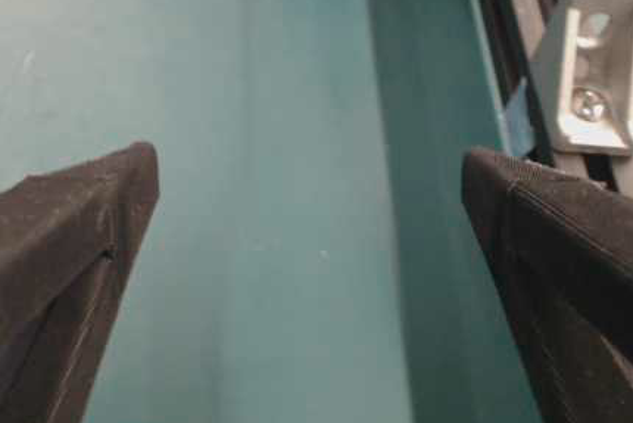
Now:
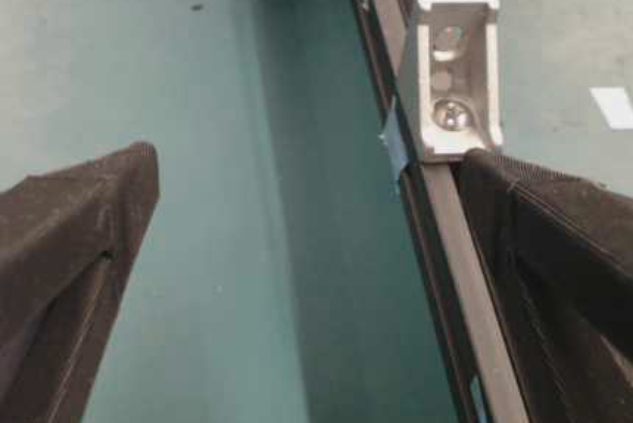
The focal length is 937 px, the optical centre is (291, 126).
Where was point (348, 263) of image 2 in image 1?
[454, 242]
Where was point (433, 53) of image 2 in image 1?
[577, 39]
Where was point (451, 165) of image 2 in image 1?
[584, 156]
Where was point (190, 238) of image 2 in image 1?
[295, 198]
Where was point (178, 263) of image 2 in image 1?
[283, 222]
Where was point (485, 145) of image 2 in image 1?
[621, 139]
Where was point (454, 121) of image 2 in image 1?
[590, 111]
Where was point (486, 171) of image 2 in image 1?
on the gripper
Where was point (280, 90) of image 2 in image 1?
[389, 56]
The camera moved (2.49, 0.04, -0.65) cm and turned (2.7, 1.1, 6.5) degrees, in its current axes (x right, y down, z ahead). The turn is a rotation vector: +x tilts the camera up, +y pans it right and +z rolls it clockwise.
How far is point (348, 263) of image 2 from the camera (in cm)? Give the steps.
Same point in image 1: (454, 242)
Lens distortion: small
Without the rotation = (454, 242) rotated by (-2.7, -1.1, -6.5) degrees = (451, 268)
Shift in x = 451 − 348 = 103 px
Pixels from centre = 451 − 291 = 160 px
Depth = (focal length × move right − pixels from centre × move ahead) ÷ shift = (937 × 2.49 − 160 × (-0.65)) ÷ 103 = (2333.13 − (-104)) ÷ 103 = 2437.13 ÷ 103 = 23.7 cm
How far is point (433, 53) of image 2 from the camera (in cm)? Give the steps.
Same point in image 1: (577, 39)
Lens distortion: small
Without the rotation = (577, 39) rotated by (-2.7, -1.1, -6.5) degrees = (547, 53)
Shift in x = 547 − 433 = 114 px
Pixels from centre = 547 − 291 = 256 px
Depth = (focal length × move right − pixels from centre × move ahead) ÷ shift = (937 × 2.49 − 256 × (-0.65)) ÷ 114 = (2333.13 − (-166.4)) ÷ 114 = 2499.53 ÷ 114 = 21.9 cm
